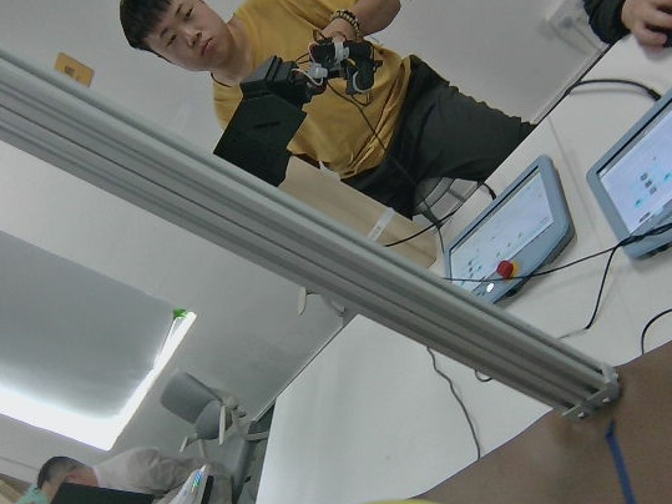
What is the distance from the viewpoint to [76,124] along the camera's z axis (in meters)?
0.423

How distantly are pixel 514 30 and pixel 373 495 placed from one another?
73.03 inches

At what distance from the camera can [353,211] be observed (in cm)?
126.6

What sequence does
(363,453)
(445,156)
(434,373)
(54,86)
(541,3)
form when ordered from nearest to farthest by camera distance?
(54,86), (434,373), (363,453), (445,156), (541,3)

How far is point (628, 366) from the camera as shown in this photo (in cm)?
58.4

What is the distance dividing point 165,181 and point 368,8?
1.159m

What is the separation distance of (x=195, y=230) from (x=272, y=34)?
120.3 centimetres

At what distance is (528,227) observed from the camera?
99.4 cm

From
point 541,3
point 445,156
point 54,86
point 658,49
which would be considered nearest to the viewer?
point 54,86

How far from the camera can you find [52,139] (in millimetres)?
427

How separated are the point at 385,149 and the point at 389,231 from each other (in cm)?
34.2

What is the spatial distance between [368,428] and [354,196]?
506 millimetres

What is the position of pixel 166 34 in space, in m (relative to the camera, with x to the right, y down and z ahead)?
(-0.416, -0.535, 1.428)

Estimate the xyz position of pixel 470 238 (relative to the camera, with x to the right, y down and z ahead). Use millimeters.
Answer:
(271, -26, 1154)

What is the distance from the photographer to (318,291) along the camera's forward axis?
49.8cm

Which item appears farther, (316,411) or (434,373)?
(316,411)

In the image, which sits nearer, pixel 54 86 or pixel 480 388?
pixel 54 86

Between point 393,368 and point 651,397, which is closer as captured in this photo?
point 651,397

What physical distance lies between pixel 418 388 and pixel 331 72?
653mm

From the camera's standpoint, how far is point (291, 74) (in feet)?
3.580

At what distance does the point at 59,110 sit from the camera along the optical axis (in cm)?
41.5

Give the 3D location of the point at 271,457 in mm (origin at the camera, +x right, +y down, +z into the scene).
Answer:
(-185, 587, 1650)

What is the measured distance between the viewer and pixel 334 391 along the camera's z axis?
1.481 metres
